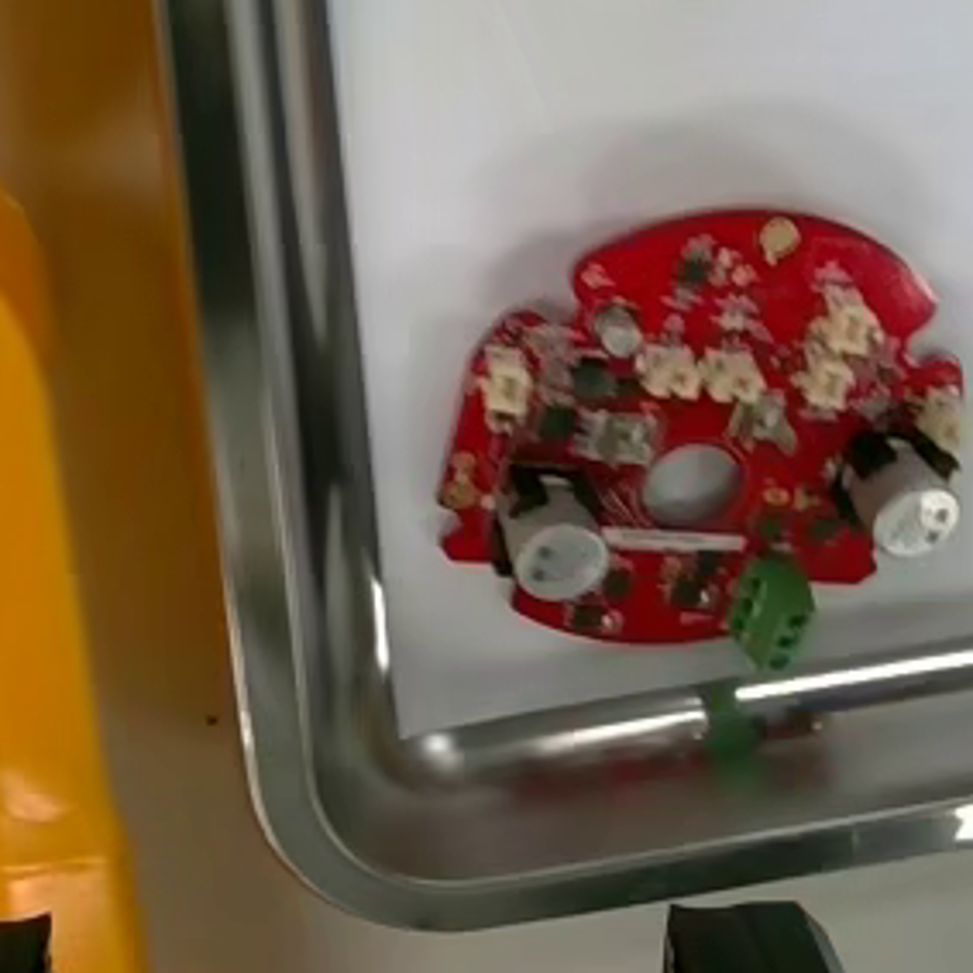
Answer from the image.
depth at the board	0.23 metres.
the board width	0.09 metres.
